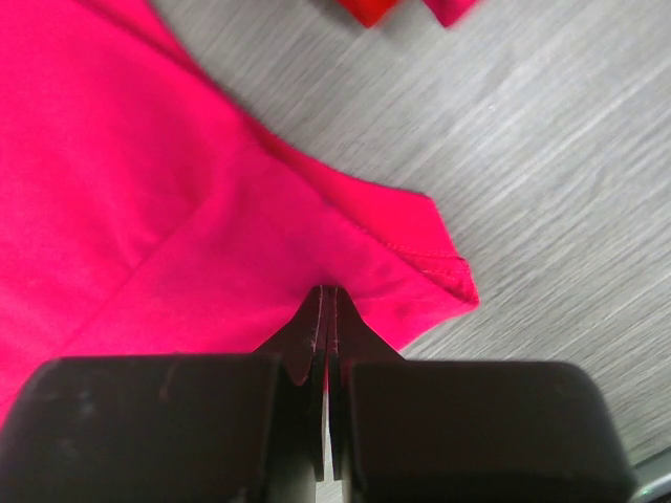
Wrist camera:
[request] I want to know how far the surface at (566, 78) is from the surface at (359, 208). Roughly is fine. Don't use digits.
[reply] Seventy-five millimetres
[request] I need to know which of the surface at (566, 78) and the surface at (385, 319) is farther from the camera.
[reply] The surface at (385, 319)
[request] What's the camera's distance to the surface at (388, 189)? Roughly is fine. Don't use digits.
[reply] One hundred thirty-six millimetres
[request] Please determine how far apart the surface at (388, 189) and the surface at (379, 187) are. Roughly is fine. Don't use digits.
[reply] Three millimetres
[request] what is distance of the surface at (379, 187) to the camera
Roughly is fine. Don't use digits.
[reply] One hundred thirty-six millimetres
